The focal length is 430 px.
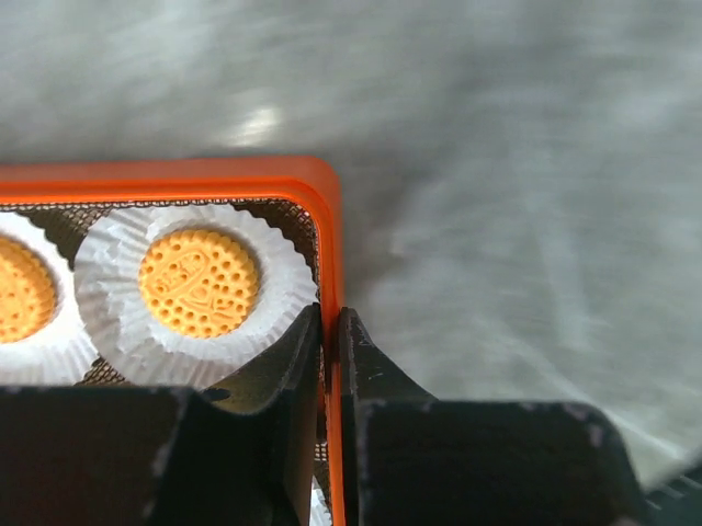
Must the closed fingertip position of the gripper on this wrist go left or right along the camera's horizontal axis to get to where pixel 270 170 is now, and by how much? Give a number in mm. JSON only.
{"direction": "left", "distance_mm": 23}

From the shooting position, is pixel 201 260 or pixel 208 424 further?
pixel 201 260

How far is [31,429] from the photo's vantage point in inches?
1.27

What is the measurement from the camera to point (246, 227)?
172 mm

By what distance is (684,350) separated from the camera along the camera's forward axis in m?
0.205

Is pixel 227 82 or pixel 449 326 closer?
pixel 227 82

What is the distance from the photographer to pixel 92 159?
0.560ft

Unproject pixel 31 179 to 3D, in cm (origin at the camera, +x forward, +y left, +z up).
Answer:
(16.1, 12.1, 3.3)

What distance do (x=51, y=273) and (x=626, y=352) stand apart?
0.876ft

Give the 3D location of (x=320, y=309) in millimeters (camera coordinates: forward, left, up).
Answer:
(143, 9, -14)

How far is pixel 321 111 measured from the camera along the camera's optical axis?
165 mm

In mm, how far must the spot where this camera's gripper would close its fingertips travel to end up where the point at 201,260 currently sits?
62

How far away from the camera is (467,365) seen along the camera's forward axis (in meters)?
0.206

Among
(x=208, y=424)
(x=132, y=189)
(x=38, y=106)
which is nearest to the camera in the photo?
(x=208, y=424)

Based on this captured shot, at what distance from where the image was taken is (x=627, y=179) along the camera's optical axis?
0.175 m

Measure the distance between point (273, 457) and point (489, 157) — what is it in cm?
14.5

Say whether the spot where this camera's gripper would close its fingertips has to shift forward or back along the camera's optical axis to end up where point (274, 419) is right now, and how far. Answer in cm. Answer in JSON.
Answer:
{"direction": "back", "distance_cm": 8.1}

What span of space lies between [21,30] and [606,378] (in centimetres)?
28.9

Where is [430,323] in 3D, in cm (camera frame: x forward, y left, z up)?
(19.8, -3.7, -2.7)

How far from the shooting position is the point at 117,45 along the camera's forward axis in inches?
6.16

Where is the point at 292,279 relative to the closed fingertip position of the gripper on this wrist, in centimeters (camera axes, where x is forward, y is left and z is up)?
(3.0, 1.8, 1.2)

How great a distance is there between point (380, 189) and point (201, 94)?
0.256 ft

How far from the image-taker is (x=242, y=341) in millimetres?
189

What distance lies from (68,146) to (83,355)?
9.2 centimetres

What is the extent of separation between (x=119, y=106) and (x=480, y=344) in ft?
0.605

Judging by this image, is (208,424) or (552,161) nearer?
(208,424)

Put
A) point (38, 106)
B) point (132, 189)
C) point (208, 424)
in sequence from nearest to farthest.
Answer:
point (208, 424), point (132, 189), point (38, 106)
